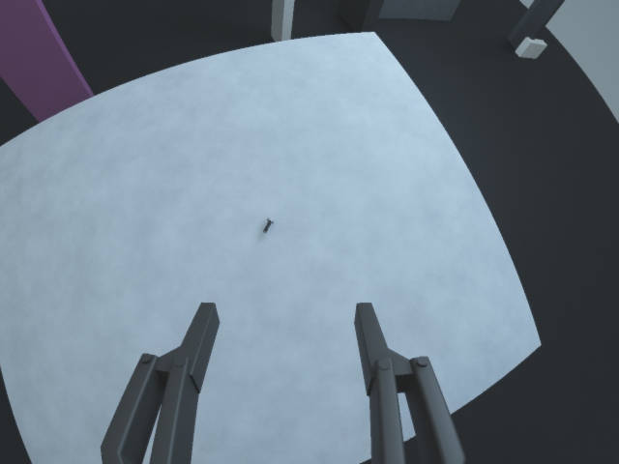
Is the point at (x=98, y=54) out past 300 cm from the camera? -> Nope.
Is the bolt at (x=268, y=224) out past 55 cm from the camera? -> Nope.
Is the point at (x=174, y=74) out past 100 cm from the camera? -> Nope.
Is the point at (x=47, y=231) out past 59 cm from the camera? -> Nope.
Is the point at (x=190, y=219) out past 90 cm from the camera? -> Nope.
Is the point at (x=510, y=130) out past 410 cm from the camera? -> Nope.
